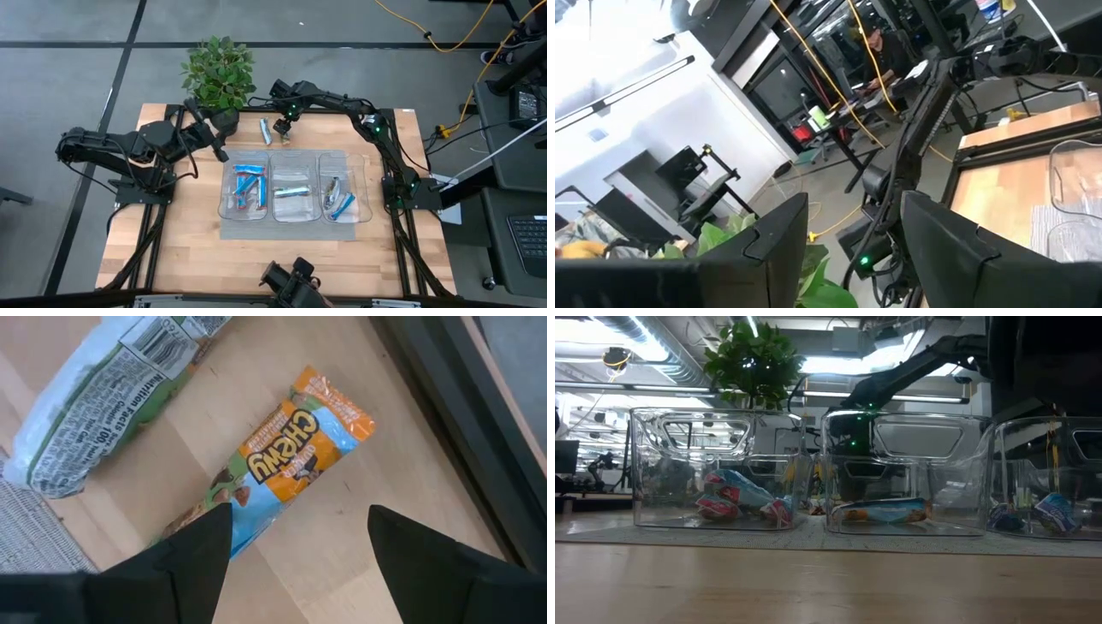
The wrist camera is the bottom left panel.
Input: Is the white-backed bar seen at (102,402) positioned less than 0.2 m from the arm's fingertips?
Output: yes
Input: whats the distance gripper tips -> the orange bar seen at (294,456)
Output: 2.4 cm
